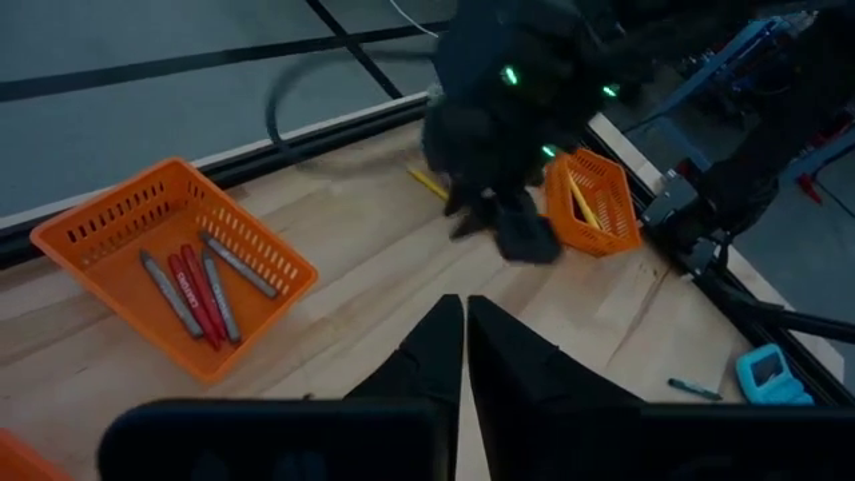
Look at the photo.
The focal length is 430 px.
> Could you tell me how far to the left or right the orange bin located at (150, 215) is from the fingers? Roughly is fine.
left 240 mm
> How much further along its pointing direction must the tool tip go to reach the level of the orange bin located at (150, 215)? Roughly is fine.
240 mm
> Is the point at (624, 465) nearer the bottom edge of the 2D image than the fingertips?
yes
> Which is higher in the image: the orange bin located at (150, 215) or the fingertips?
the orange bin located at (150, 215)
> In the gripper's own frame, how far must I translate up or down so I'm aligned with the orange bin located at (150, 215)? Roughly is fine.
down 42 mm
